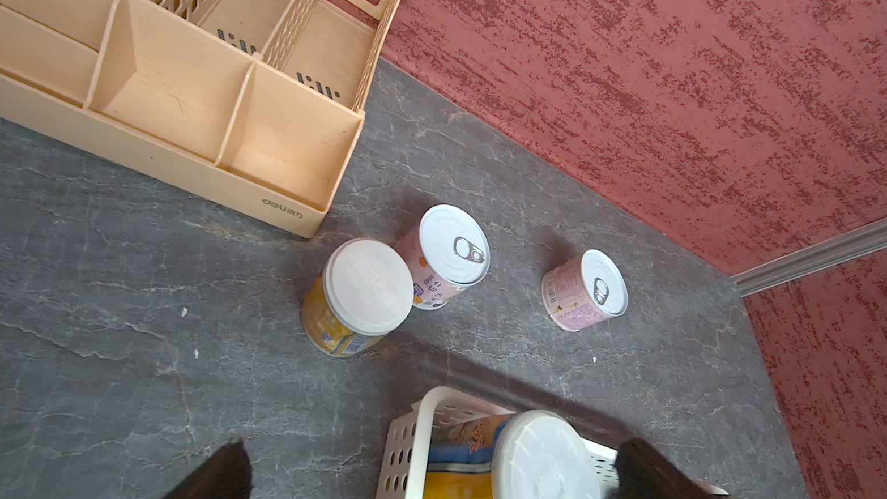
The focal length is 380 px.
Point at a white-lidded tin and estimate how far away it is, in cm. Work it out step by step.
Pixel: (585, 297)
Endpoints: (545, 304), (622, 275)
Size in the image = √((622 − 545)² + (304 − 275)²) = 82 px
Real size ≈ 9.7 cm
Depth = focal length × real size / size in the image = 380 × 9.7 / 82 = 45.0 cm
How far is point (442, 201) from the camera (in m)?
0.445
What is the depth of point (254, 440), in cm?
25.7
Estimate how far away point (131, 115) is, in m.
0.274
